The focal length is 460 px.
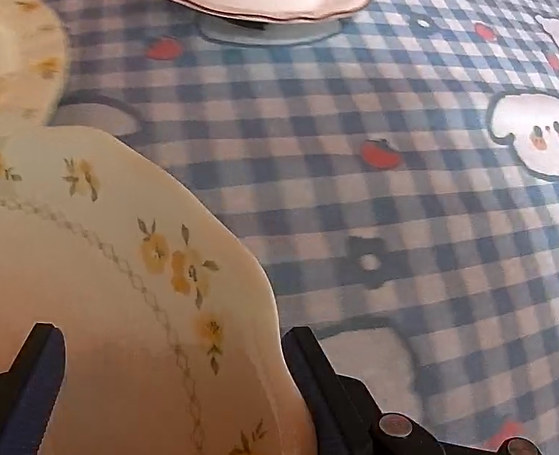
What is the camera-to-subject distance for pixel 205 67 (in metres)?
0.257

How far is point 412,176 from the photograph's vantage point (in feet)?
0.807

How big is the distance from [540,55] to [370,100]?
21.3 centimetres

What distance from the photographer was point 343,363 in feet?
0.635

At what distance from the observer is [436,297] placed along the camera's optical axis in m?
0.216

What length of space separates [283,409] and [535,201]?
0.240m

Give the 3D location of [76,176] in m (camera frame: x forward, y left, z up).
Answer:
(0.131, 0.062, 0.016)

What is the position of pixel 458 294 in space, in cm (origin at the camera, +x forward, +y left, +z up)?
(21.9, -9.3, -3.3)

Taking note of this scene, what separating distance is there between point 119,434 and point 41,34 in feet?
0.682

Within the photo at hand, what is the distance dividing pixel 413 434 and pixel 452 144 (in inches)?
8.73

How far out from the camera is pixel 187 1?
0.789ft

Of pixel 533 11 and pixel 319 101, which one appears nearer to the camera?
pixel 319 101

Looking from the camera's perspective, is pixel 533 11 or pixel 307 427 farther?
pixel 533 11

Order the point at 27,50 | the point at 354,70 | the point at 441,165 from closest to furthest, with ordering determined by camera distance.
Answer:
1. the point at 27,50
2. the point at 441,165
3. the point at 354,70

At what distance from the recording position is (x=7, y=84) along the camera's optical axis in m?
0.197

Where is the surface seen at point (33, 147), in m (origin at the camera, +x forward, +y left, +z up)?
(0.130, 0.078, 0.026)

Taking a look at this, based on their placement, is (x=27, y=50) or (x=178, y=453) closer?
(x=178, y=453)

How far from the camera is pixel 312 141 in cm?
24.5

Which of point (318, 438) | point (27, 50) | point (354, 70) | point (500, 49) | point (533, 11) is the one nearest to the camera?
point (318, 438)

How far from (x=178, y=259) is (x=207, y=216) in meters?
0.015

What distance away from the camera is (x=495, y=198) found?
25.3 cm

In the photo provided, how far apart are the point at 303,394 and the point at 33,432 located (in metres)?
0.060

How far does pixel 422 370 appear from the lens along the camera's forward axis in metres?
0.199
